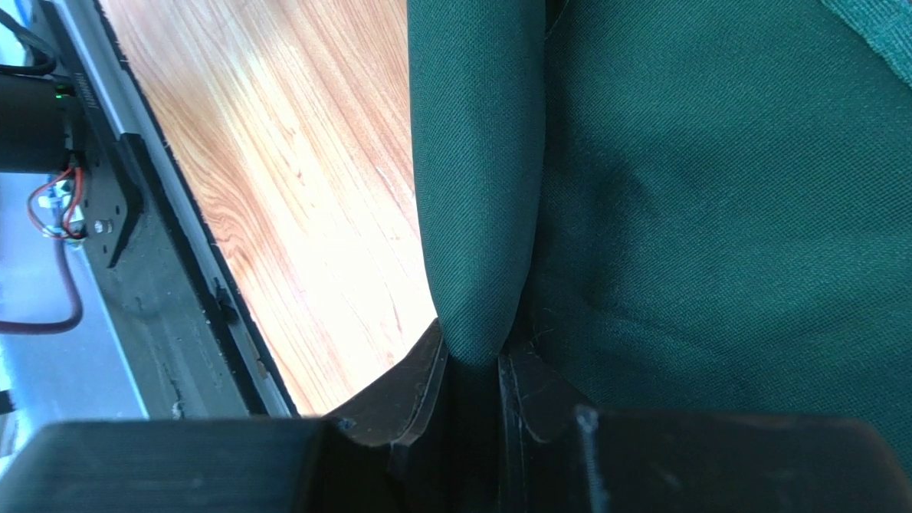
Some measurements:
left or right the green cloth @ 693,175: right
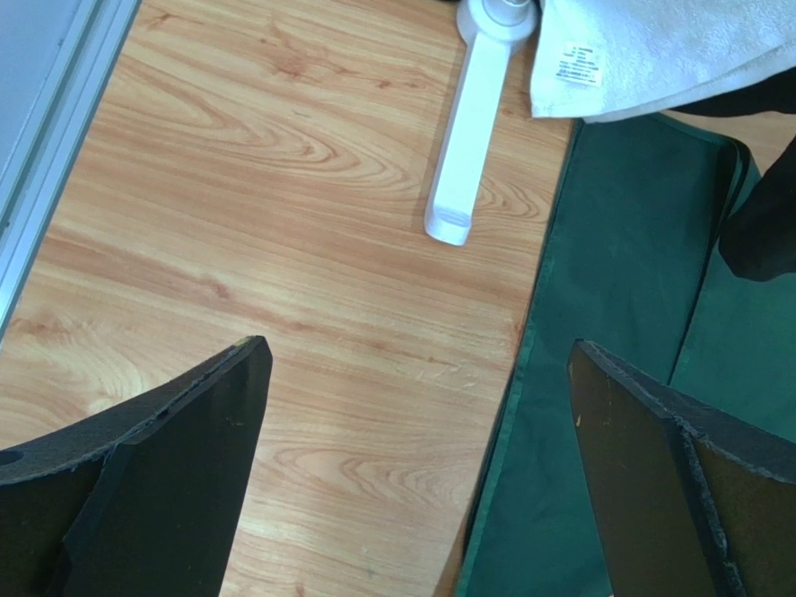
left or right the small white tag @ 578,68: right
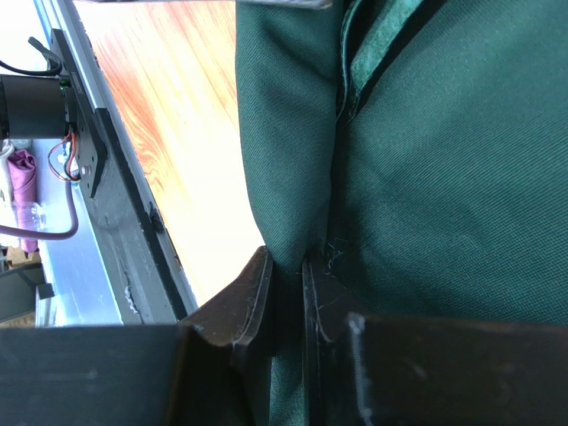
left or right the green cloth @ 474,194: right
